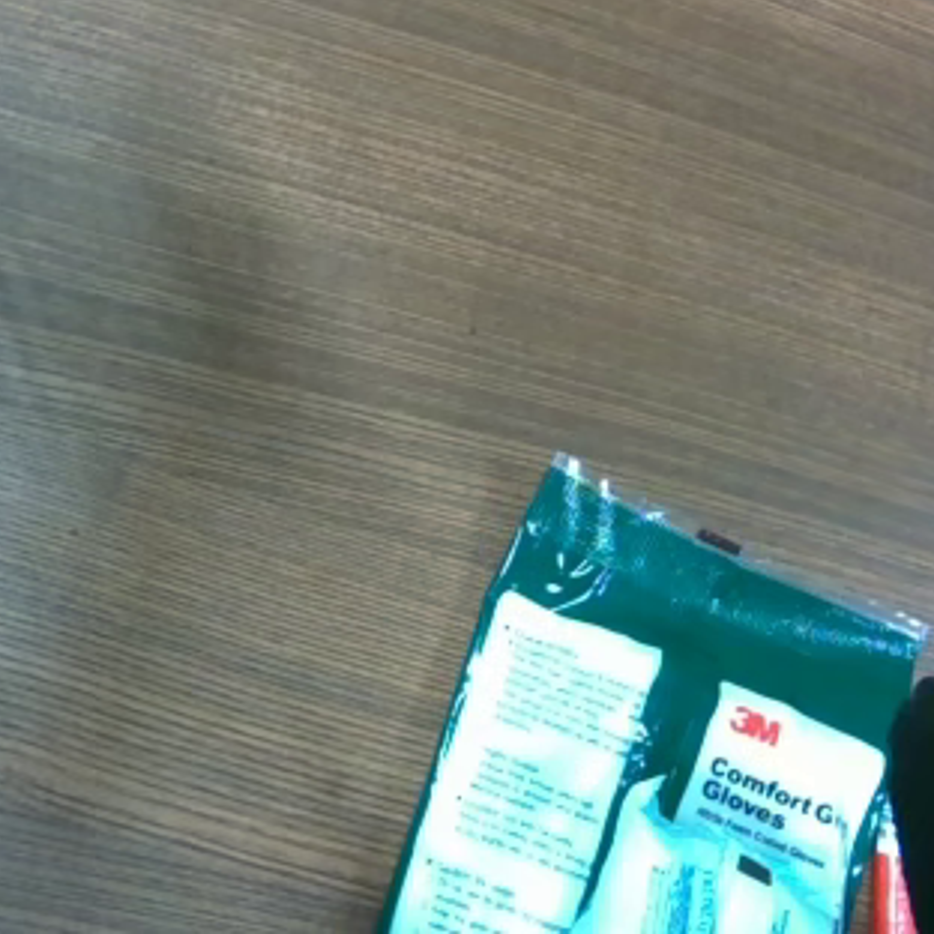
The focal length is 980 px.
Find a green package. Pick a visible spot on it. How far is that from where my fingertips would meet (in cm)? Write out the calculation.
Where the fingertips would meet: at (376, 742), depth: about 9.5 cm
Green package: at (654, 794), depth: about 28.1 cm
Forward = object depth - fingertip depth = 28.1 - 9.5 = 18.6 cm
Right of the fingertips: about 7.9 cm
Down from the fingertips: about 8.1 cm
Total distance = sqrt(forward^2 + right^2 + down^2) = sqrt(18.6^2 + 7.9^2 + 8.1^2) = 21.8 cm
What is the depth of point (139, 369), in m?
0.31
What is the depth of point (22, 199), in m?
0.32
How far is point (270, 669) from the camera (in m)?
0.29
